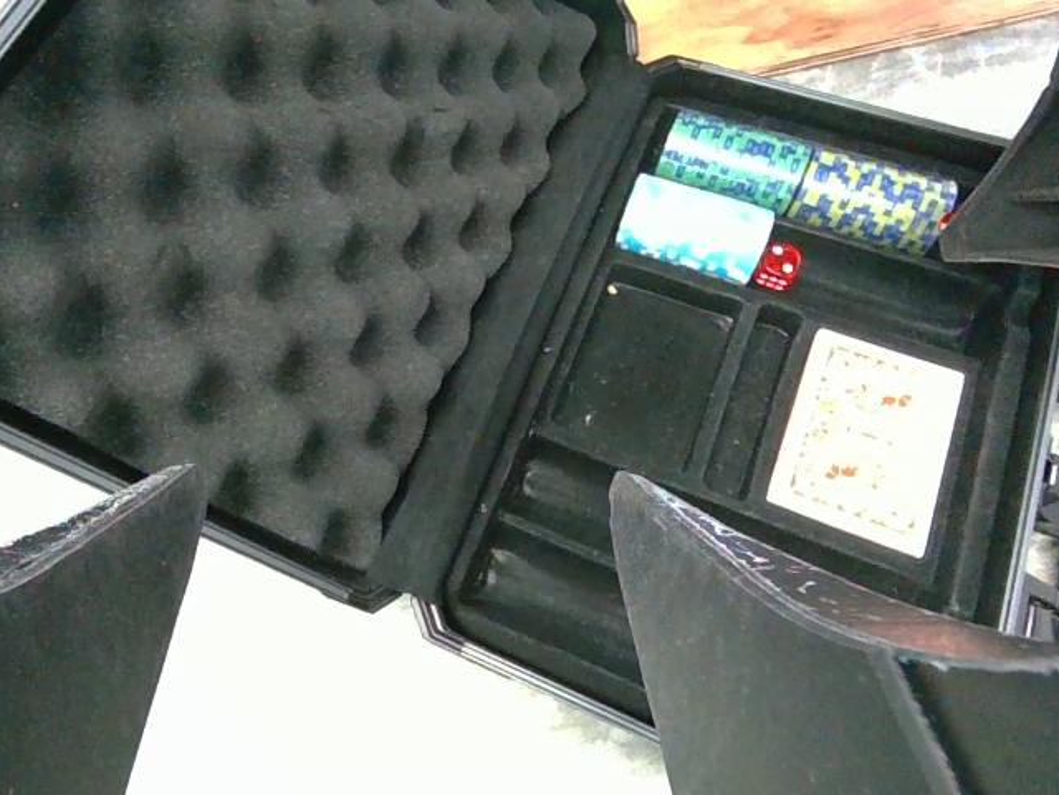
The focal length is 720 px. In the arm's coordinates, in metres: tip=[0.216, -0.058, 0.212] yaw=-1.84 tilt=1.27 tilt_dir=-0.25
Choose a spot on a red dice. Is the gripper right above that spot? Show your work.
Red dice: pixel (778, 269)
Where the gripper would land: (444, 587)
Error right in the picture ≈ 0.165 m
Error up in the picture ≈ 0.157 m
Picture right, in the arm's axes = (cos(yaw), sin(yaw)) = (cos(-1.84), sin(-1.84)) = (-0.266, -0.964)
Picture up, in the arm's axes = (-sin(yaw), cos(yaw)) = (0.964, -0.266)
Move = error right · picture right + error up · picture up = 0.165 · (-0.266, -0.964) + 0.157 · (0.964, -0.266) = (0.107, -0.201) m
New position = tip + move = (0.216, -0.058) + (0.107, -0.201) = (0.323, -0.259) m
Length of the move = √(0.107² + (-0.201)²) = 0.228 m
Lined up (within 0.02 m)? 0.228 ≥ 0.02, so no
